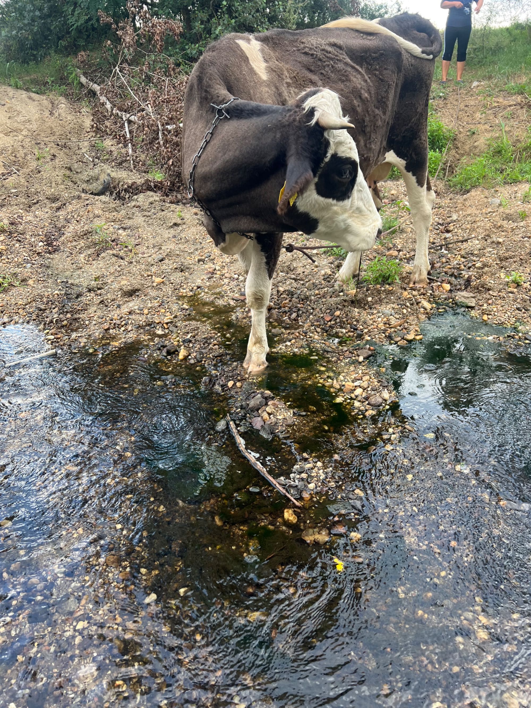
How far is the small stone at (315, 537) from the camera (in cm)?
273.0
